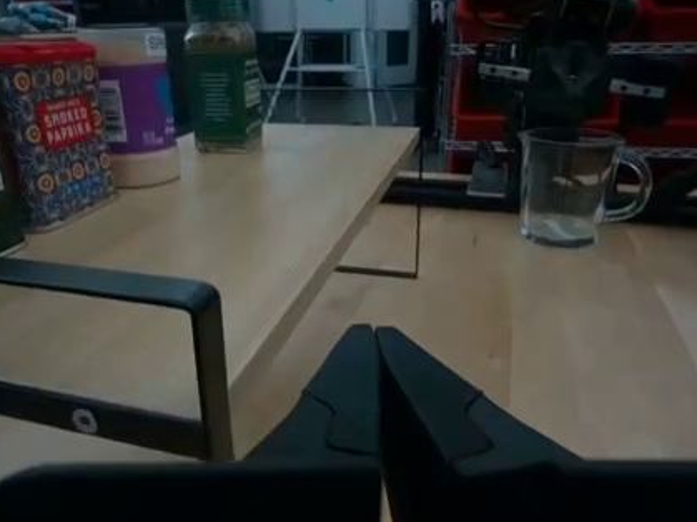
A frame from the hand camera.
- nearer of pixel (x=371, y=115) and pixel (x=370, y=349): pixel (x=370, y=349)
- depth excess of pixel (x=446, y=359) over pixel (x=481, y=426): 346 mm
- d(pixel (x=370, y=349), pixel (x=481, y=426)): 30 mm
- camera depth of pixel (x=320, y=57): 5280 mm
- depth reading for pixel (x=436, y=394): 75 mm
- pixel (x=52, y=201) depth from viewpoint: 250 mm
